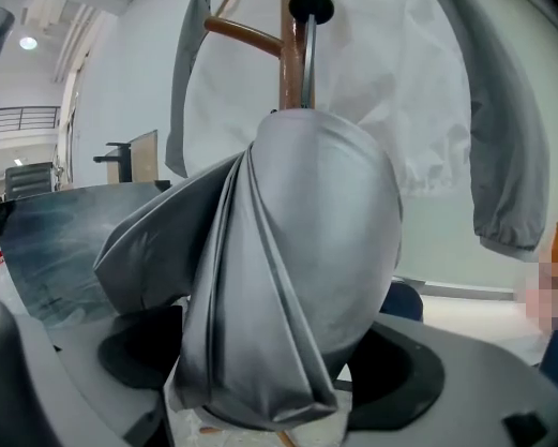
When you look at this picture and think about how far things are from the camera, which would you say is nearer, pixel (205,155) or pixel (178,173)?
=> pixel (205,155)
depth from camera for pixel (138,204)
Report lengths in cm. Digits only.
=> 36.6
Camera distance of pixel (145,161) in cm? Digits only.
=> 49.6
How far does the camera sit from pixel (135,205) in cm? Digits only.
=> 35.8
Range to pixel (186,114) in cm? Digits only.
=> 19.1
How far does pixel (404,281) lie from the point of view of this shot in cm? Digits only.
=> 51.8
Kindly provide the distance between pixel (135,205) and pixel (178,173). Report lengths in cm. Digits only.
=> 23.4
